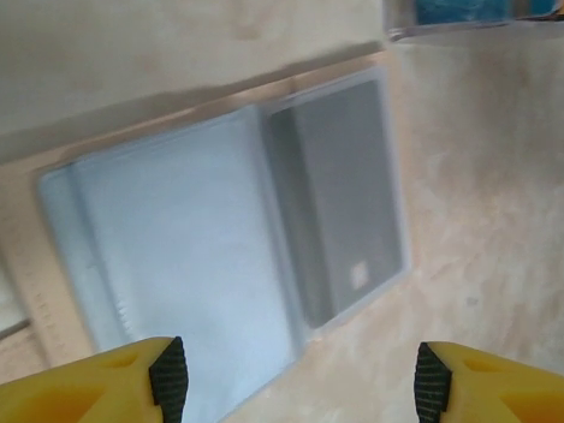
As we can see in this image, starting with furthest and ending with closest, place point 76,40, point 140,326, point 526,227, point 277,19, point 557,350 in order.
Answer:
1. point 557,350
2. point 526,227
3. point 277,19
4. point 140,326
5. point 76,40

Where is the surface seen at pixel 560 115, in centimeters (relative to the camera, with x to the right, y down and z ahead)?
(22.1, -7.6, 36.2)

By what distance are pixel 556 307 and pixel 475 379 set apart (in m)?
0.408

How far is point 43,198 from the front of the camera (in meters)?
0.121

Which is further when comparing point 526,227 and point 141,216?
point 526,227

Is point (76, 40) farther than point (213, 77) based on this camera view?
No

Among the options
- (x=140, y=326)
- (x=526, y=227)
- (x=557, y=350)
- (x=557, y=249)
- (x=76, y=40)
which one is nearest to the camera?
(x=76, y=40)

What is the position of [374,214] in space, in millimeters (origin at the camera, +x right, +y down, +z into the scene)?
(38, 1, 194)

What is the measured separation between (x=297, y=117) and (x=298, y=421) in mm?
125

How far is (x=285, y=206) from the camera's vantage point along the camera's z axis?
0.546 ft

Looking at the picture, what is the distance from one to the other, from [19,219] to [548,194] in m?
0.370

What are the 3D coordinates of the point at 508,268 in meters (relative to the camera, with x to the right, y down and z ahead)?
(0.159, 0.040, 0.328)

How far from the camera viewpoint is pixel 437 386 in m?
0.082

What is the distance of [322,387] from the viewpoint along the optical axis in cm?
20.7

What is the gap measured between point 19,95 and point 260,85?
7.4cm

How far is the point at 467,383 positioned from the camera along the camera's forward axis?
0.234ft

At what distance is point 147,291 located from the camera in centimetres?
14.1

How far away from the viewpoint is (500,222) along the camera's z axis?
1.013ft

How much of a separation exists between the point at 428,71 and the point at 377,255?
98mm

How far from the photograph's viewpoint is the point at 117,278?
136mm

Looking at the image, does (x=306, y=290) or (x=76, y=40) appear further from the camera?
(x=306, y=290)

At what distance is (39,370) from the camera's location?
0.126 metres

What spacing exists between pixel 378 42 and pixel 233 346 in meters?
0.137
